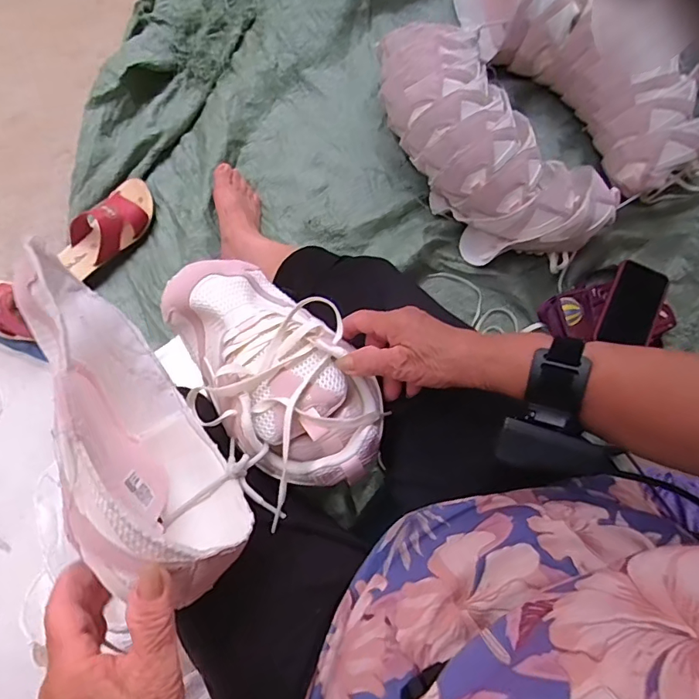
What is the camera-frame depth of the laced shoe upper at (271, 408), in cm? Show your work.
Edges: (275, 287), (275, 525)
Actual span across the view: about 21.2 cm
Span in pixels = 525 - 287 = 238 px
Focal length: about 490 px
Distance from the camera = focal length * actual span / span in pixels = 490 * 21.2 / 238 = 43.6 cm
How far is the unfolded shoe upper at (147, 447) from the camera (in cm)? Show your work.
Edges: (13, 281), (213, 585)
Actual span across the view: about 24.1 cm
Span in pixels = sqrt((213 - 13)^2 + (585 - 281)^2) = 364 px
Distance from the camera = focal length * actual span / span in pixels = 490 * 24.1 / 364 = 32.4 cm
